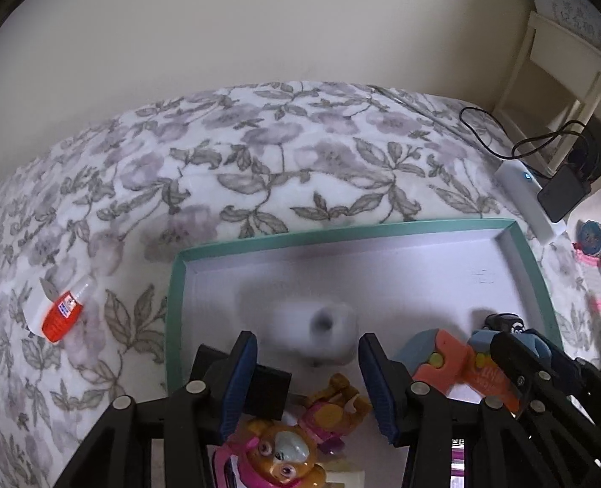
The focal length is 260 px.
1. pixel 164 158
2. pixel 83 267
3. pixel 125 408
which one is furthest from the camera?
pixel 164 158

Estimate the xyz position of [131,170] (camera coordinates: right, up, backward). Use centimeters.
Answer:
(-19.7, 9.1, -25.1)

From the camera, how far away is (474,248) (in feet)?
0.64

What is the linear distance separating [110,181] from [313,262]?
0.26m

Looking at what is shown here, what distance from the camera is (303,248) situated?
0.585ft

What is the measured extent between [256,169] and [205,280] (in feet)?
0.39

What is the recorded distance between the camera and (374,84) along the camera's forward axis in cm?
38.4

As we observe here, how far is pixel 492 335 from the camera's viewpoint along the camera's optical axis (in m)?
0.12

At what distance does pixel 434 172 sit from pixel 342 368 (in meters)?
0.22

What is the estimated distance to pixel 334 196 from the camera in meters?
0.22

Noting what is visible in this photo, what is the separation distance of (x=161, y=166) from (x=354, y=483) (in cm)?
31.7

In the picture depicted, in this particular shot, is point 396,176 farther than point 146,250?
Yes

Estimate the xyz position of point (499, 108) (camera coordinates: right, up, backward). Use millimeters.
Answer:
(418, 306, -379)

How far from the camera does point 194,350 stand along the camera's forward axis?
0.498ft

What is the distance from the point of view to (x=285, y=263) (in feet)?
0.61

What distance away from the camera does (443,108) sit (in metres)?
0.34

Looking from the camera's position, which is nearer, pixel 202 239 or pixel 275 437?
pixel 275 437

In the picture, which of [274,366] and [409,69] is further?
[409,69]

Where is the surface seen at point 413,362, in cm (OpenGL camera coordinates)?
(6.8, -6.9, -13.3)

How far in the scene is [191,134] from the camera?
280 mm

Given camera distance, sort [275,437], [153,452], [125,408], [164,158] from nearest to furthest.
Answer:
[125,408] < [275,437] < [153,452] < [164,158]

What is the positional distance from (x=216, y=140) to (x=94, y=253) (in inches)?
7.01

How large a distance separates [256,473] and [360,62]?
0.50 m
